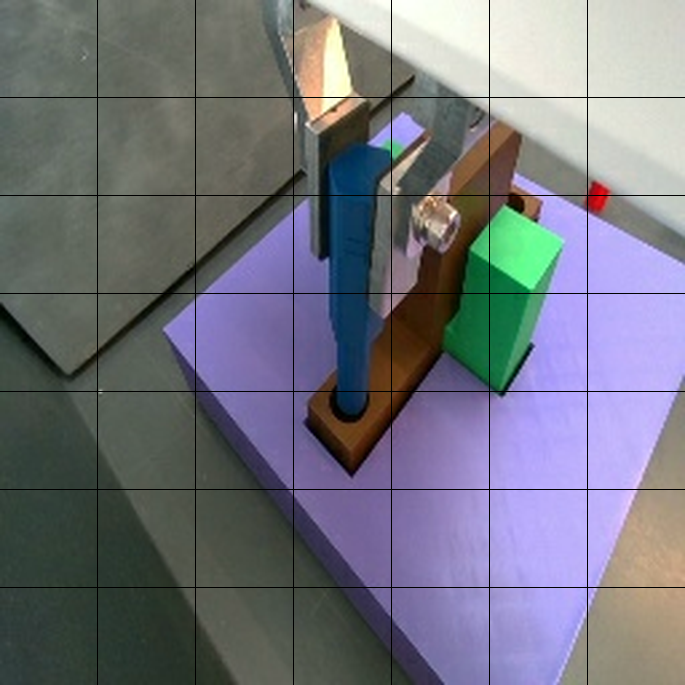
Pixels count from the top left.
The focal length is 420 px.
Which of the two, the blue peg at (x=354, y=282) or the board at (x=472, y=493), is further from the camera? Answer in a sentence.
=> The board, it's more distant.
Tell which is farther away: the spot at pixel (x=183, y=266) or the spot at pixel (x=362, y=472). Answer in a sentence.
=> I think the spot at pixel (x=183, y=266).
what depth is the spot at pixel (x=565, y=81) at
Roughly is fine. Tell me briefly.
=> About 59 mm from the camera.
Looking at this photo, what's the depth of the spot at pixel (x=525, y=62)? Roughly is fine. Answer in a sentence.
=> I'd estimate 62 mm.
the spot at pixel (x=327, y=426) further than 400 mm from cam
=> no
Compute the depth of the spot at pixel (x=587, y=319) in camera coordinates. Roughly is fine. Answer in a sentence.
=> That's 230 mm.
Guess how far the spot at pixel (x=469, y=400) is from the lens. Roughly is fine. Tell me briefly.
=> Looks like 211 mm.
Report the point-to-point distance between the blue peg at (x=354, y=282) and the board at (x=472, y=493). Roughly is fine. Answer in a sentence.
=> The distance is about 95 mm.
